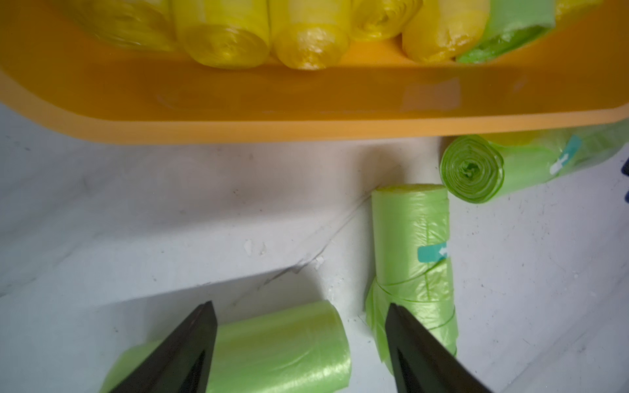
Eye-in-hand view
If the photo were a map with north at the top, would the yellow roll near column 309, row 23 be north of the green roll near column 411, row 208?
yes
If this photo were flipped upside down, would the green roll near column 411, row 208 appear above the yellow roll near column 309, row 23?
yes
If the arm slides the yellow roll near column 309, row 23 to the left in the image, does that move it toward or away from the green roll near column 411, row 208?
away from
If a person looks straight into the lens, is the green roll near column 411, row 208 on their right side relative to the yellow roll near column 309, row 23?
no
